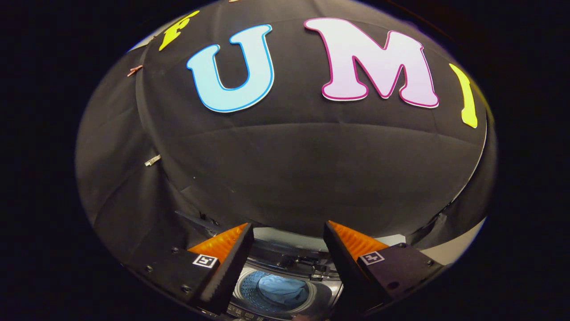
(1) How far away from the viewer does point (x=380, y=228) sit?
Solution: Looking through the camera, point (x=380, y=228) is about 24 in away.
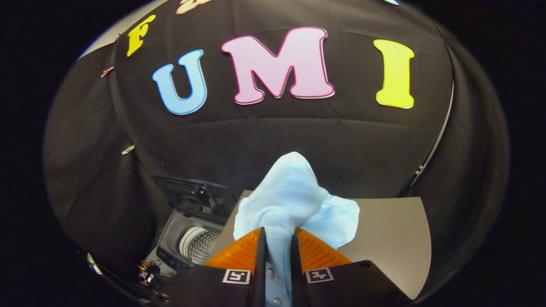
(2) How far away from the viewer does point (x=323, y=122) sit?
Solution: Looking through the camera, point (x=323, y=122) is about 22 in away.
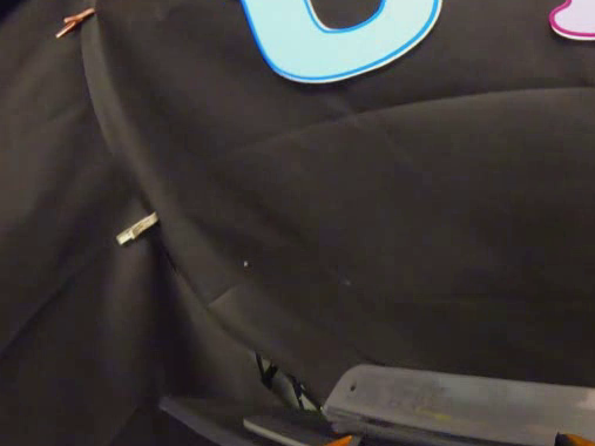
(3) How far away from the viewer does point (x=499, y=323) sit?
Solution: Looking through the camera, point (x=499, y=323) is about 23 in away.
